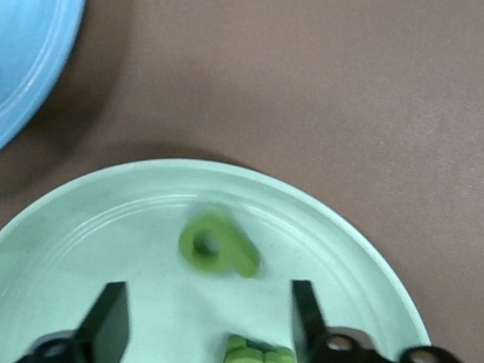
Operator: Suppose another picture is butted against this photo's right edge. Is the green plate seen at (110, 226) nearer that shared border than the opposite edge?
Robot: No.
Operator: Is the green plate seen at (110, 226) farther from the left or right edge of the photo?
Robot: Right.
